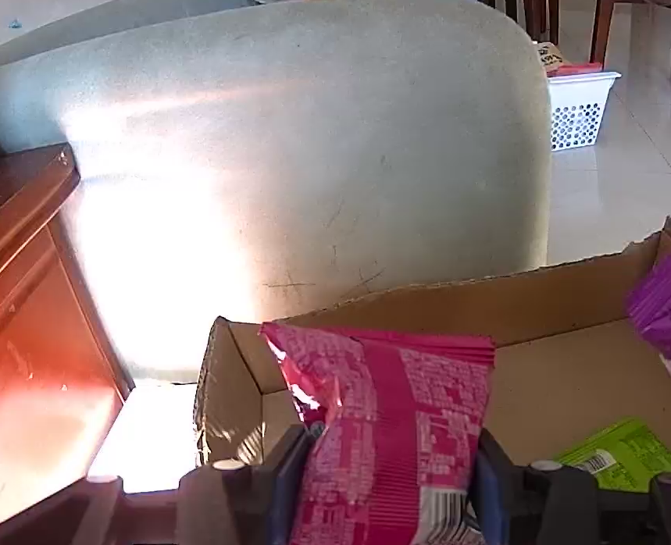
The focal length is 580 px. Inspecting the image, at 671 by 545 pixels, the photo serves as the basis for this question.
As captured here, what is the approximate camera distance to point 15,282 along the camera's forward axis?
0.302 meters

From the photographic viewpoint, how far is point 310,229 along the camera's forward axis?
345 millimetres

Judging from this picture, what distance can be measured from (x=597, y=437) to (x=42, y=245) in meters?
0.343

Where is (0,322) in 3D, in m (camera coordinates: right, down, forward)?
(-0.190, 0.025, 0.289)

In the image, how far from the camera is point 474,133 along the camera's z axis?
0.987ft

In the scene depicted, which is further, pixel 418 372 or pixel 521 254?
pixel 521 254

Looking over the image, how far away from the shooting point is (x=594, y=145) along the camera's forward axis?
1418mm

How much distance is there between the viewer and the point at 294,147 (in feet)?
1.046

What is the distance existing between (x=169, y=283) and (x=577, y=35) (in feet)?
9.010

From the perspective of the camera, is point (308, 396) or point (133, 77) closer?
point (308, 396)

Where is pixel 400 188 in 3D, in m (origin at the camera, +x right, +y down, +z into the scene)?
(0.036, -0.047, 0.324)

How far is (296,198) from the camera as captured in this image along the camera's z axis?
336mm

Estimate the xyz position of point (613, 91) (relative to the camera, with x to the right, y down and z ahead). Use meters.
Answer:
(0.943, -0.640, 1.779)

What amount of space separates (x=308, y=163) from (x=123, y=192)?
12.3cm

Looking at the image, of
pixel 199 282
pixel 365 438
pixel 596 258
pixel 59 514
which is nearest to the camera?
pixel 59 514

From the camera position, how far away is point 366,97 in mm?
298

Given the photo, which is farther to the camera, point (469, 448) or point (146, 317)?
point (146, 317)

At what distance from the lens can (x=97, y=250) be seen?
1.231 ft

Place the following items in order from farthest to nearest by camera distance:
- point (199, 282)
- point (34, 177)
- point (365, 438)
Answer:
1. point (199, 282)
2. point (34, 177)
3. point (365, 438)

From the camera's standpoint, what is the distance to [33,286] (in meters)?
0.321

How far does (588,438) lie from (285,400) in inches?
7.17

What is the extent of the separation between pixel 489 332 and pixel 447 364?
8.50 inches

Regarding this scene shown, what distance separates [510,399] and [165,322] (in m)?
0.237
